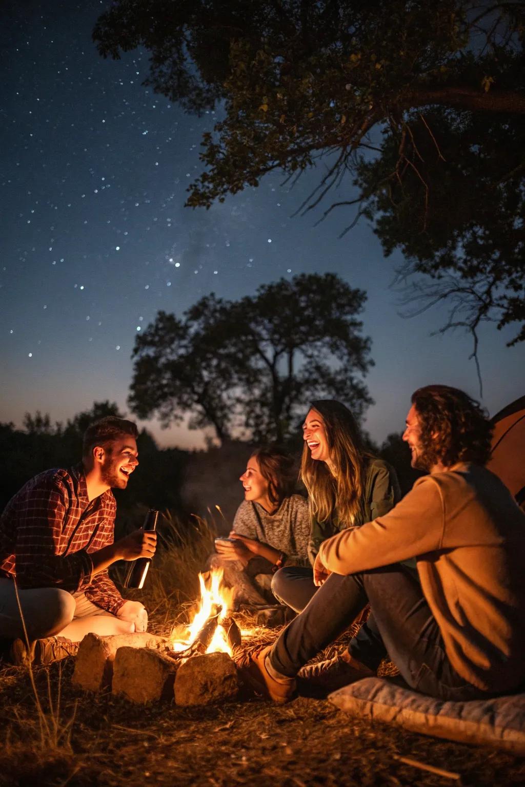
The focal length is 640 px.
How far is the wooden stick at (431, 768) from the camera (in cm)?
214.8
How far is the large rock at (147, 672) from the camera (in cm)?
314.8
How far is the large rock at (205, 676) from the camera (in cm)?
307.4
